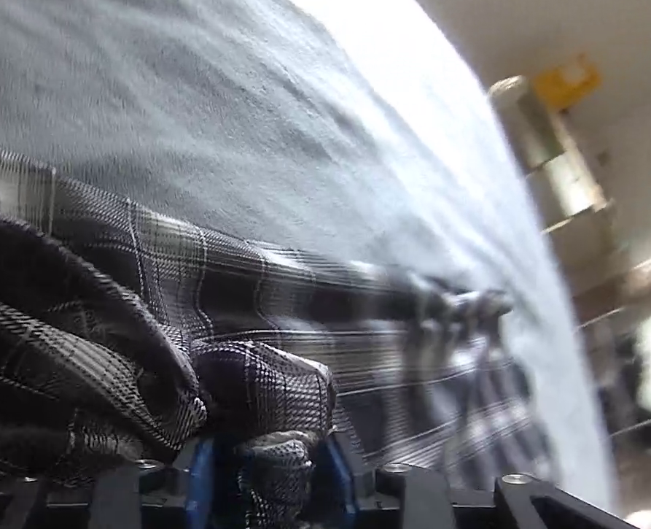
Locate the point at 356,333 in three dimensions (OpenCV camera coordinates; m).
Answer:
(0.014, 0.031, 0.247)

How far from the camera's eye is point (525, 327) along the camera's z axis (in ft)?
1.93

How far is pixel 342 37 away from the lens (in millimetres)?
508

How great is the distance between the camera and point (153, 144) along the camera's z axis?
215 mm

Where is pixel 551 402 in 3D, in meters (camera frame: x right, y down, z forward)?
(0.258, 0.149, 0.563)

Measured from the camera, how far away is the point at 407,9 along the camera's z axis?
1.02 meters

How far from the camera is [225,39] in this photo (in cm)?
31.3

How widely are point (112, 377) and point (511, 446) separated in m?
0.35

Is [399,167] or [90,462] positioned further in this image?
[399,167]

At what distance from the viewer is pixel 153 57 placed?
0.25 metres

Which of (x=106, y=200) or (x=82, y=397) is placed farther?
(x=106, y=200)

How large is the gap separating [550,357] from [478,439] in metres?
0.36

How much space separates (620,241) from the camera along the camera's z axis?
1.83m

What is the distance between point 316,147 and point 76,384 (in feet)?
0.83

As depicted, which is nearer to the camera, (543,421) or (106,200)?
(106,200)

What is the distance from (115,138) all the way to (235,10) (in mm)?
196

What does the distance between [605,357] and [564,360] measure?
3.792 ft

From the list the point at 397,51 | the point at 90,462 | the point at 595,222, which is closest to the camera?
the point at 90,462

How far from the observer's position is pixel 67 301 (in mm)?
122

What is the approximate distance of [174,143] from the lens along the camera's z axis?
0.23m

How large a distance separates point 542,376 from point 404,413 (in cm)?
37.8

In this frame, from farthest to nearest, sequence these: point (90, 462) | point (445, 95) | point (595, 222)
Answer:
point (595, 222) > point (445, 95) > point (90, 462)

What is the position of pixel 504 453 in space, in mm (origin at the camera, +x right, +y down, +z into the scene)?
(134, 135, 368)
